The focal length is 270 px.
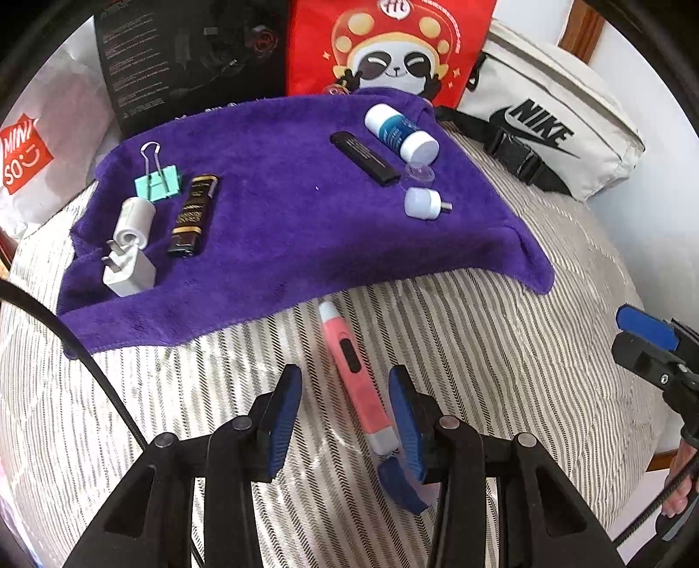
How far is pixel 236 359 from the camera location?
0.141 meters

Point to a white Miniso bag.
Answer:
[26,149]

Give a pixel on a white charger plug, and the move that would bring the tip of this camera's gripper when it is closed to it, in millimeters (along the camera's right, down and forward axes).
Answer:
[128, 273], offset (-127, -52, -11)

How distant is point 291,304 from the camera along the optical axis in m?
0.153

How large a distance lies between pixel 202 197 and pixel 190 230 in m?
0.032

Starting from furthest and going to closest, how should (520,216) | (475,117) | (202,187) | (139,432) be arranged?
(475,117) → (520,216) → (202,187) → (139,432)

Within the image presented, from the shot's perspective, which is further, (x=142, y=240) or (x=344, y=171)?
(x=344, y=171)

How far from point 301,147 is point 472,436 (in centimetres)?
25.1

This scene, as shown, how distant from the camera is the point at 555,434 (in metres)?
0.135

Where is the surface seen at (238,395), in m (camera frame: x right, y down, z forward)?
(-0.058, 0.051, 0.133)

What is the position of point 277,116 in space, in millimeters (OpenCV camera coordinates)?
(-67, -187, 215)

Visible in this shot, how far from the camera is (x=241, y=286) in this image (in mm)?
124

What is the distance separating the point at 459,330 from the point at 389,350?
5.1cm

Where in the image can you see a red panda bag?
(385, 48)

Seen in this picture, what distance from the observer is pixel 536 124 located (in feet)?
0.749

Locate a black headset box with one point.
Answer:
[192, 57]

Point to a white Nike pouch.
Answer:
(555, 127)

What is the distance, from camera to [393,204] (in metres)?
0.197

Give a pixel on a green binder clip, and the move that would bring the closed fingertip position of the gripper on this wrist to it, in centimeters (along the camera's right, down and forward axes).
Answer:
[158,184], offset (-15.6, -13.4, 3.8)

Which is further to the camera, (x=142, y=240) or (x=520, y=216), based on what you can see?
(x=520, y=216)

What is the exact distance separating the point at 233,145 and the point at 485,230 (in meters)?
0.233

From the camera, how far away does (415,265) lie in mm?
161

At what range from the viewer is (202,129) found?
19.6 cm
